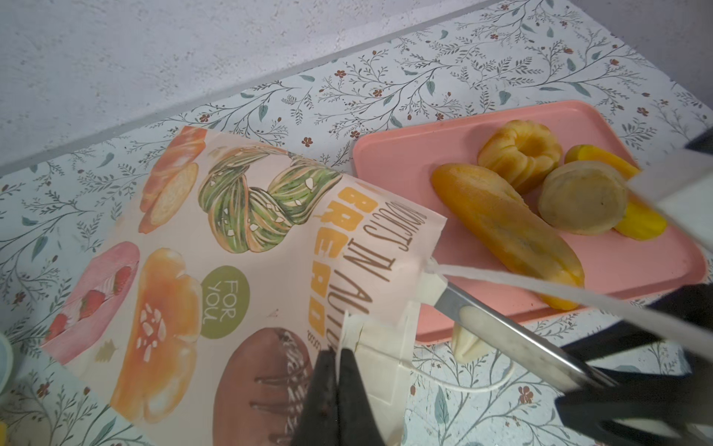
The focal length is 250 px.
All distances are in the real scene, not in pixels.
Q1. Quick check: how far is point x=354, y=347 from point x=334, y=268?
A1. about 3.3 centimetres

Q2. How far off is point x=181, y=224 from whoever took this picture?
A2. about 17.6 centimetres

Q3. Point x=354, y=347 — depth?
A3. about 11.1 centimetres

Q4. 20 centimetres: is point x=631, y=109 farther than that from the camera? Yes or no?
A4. yes

